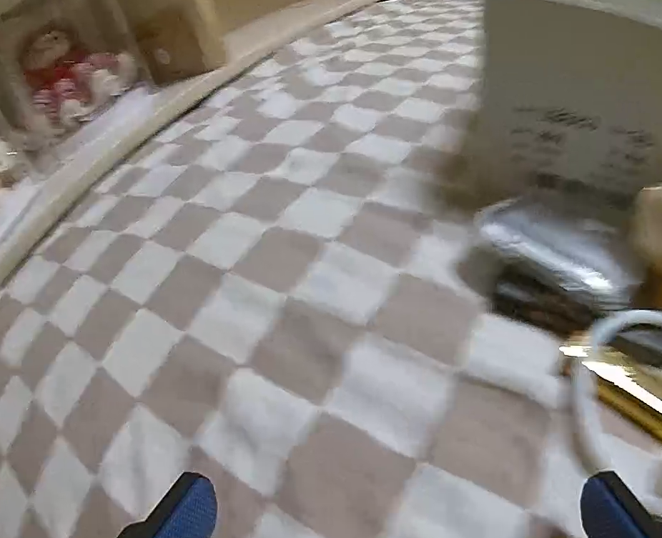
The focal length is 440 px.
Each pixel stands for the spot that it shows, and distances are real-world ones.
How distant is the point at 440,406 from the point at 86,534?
0.147 metres

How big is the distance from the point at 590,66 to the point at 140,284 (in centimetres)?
24.5

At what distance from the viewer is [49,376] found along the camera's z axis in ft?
0.642

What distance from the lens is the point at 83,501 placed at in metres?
0.140

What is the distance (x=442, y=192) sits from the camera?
9.12 inches

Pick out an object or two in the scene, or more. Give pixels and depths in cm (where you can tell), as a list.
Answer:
- white ring (650,391)
- checkered bedspread (285,305): 18.8 cm

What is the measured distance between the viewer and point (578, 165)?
0.621 feet

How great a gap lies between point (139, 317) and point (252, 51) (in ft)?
1.295

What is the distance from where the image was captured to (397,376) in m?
0.152

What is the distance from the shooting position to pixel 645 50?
13.5 centimetres

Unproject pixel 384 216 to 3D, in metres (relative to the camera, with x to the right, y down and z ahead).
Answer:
(0.027, -0.027, 0.223)

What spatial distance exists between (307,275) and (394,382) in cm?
7.0

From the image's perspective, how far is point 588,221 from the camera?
17.6 cm

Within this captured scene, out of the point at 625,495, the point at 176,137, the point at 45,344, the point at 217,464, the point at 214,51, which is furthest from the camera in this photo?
the point at 214,51

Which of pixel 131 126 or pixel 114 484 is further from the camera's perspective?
pixel 131 126

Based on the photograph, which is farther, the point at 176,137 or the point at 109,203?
the point at 176,137

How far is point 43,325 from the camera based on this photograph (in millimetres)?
229

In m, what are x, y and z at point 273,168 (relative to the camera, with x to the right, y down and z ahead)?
(-0.038, -0.067, 0.283)
